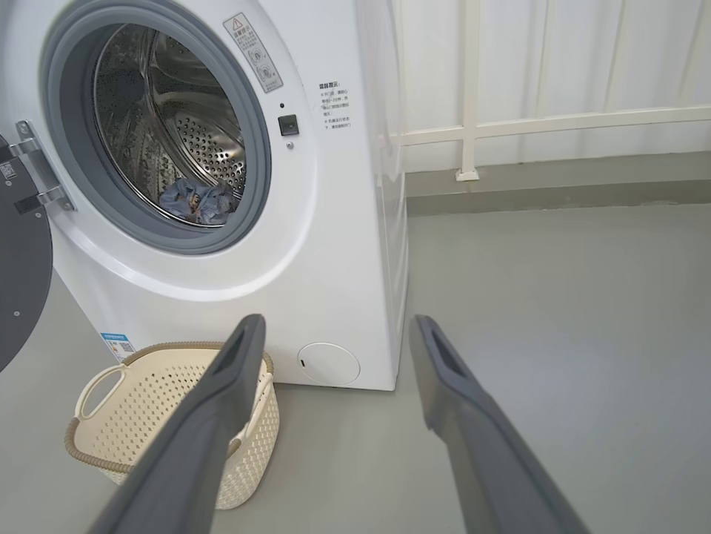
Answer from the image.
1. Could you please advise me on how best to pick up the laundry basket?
Grip it by its rim or a handle and lift it gently, keeping it level.
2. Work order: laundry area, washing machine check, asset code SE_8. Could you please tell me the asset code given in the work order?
The asset code is SE_8.
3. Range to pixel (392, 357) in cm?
56.3 cm
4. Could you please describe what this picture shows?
A two-fingered gripper is in front of an open white front-loading washing machine with some bluish-grey fabric inside, beside a cream basket on a grey floor.
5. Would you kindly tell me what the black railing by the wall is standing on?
The railing is white, and it stands on a low grey ledge.
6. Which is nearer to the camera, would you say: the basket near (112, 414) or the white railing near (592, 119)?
the basket
